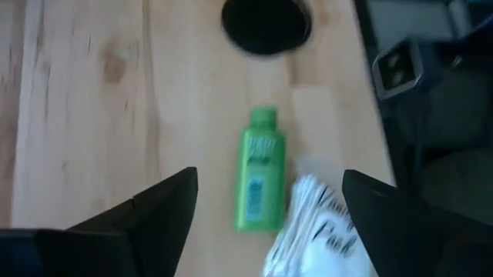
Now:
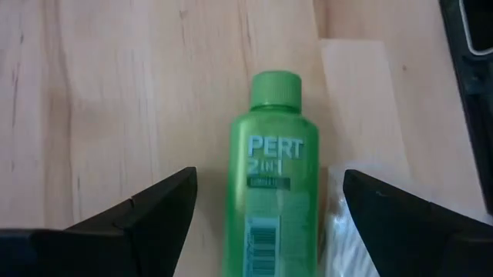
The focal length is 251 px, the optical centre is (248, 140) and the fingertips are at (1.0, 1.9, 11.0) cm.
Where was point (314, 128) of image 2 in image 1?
[283, 135]
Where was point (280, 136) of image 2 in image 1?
[265, 138]
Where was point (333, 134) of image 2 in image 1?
[297, 139]
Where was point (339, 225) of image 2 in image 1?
[298, 186]
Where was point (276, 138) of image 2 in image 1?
[263, 140]
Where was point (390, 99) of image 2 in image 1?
[332, 120]
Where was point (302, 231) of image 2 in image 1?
[275, 185]
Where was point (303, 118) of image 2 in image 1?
[277, 131]
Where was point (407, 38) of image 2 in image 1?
[344, 84]
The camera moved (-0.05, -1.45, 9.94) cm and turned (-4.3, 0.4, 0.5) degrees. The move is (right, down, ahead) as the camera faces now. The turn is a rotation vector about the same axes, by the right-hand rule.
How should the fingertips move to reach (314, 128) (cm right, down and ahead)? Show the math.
Match in image 1: (283, 135)
Lens distortion: small
With the camera's turn undone = (283, 135) rotated by (4.3, -0.4, -0.5) degrees = (281, 116)
Parallax in x = 281 - 314 = -33 px
Pixels from centre = 281 - 248 = 33 px
Depth = (focal length × move right - pixels from centre × move ahead) / parallax = (251 × (-0.05) - 33 × 9.94) / (-33) = (-12.55 - 328.02) / (-33) = -340.57 / (-33) = 10.3 cm
Right of the camera = (x - centre x) × depth / focal length = (314 - 248) × 10.3 / 251 = 2.7 cm
Down from the camera = (y - centre y) × depth / focal length = (128 - 140) × 10.3 / 251 = -0.5 cm
Offset = (right, down, depth) - fingertips = (2.7, -0.5, 10.3) - (1.0, 1.9, 11.0) = (1.7, -2.4, -0.7) cm
Between the fingers? no
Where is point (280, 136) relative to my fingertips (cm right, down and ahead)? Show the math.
Match in image 1: (265, 138)
Lens distortion: small
With the camera's turn undone = (265, 138) rotated by (4.3, -0.4, -0.5) degrees = (263, 119)
Parallax in x = 263 - 280 = -17 px
Pixels from centre = 263 - 248 = 15 px
Depth = (focal length × move right - pixels from centre × move ahead) / parallax = (251 × (-0.05) - 15 × 9.94) / (-17) = (-12.55 - 149.1) / (-17) = -161.65 / (-17) = 9.5 cm
Right of the camera = (x - centre x) × depth / focal length = (280 - 248) × 9.5 / 251 = 1.2 cm
Down from the camera = (y - centre y) × depth / focal length = (136 - 140) × 9.5 / 251 = -0.2 cm
Offset = (right, down, depth) - fingertips = (1.2, -0.2, 9.5) - (1.0, 1.9, 11.0) = (0.2, -2.1, -1.5) cm
Between the fingers? no
